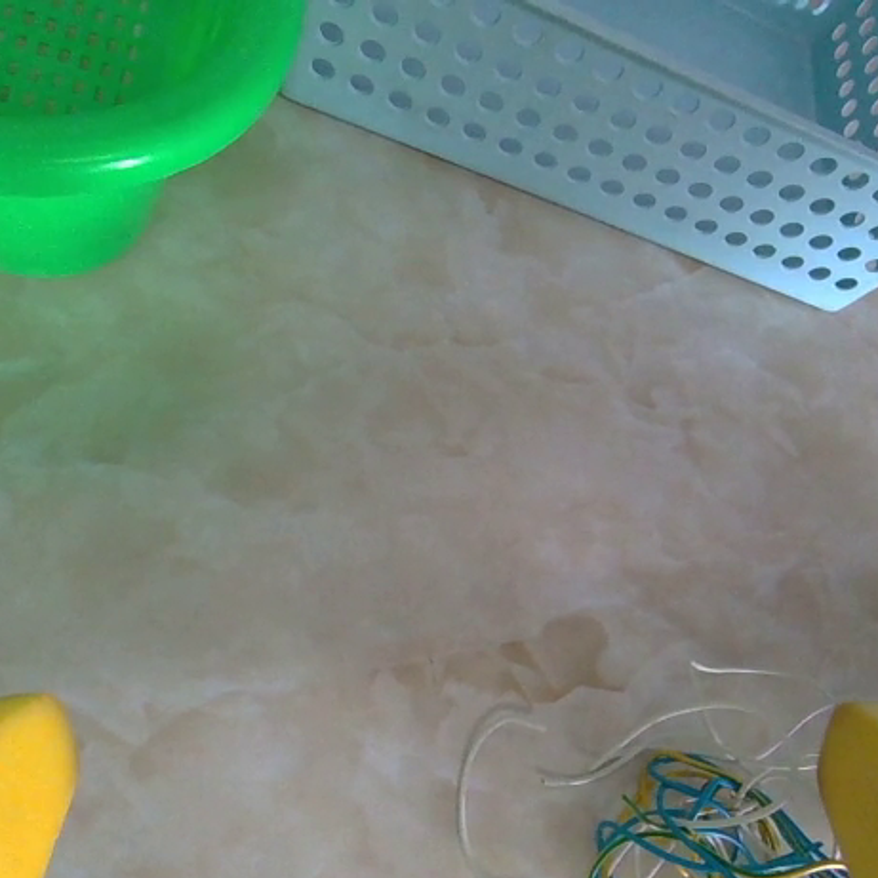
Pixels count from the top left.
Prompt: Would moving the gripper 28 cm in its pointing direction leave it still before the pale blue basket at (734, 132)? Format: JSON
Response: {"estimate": false}

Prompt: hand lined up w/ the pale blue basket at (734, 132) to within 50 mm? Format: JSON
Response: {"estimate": false}

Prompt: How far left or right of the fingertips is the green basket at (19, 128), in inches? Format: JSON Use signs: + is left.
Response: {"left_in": 3.1}

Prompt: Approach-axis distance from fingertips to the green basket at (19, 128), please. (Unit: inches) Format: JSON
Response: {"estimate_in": 3.2}

